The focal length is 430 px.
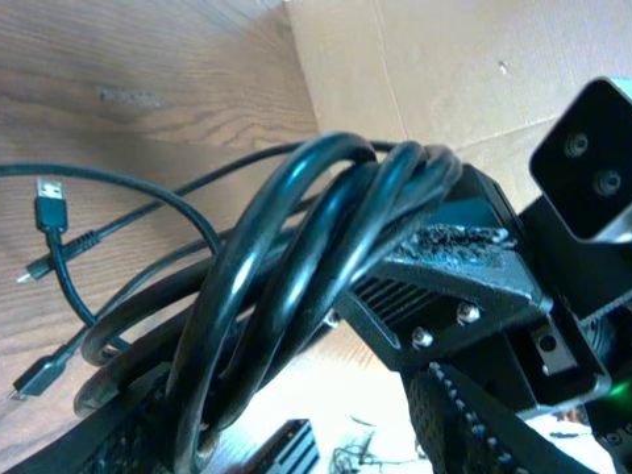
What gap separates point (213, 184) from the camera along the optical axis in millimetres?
543

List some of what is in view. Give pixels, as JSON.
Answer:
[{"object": "USB plug", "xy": [48, 203]}, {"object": "coil", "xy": [278, 265]}]

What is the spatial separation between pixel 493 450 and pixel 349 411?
0.736m

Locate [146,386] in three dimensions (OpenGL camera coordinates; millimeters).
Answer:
(-31, -27, -77)

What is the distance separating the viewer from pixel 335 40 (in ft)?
2.874

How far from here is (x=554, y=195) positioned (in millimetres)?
153

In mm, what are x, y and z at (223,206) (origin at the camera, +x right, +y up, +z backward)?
(-120, 40, -550)

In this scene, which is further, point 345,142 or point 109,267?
point 109,267

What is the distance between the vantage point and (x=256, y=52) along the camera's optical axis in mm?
733

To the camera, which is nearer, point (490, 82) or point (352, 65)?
point (490, 82)

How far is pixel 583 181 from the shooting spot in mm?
143

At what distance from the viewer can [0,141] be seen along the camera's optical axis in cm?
32.0

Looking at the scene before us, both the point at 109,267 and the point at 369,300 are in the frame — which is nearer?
the point at 369,300

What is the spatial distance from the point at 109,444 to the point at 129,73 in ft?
1.570

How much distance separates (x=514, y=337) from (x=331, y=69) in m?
0.825

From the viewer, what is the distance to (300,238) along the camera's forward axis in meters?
0.075

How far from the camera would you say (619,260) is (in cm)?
14.9

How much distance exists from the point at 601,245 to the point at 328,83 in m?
0.808
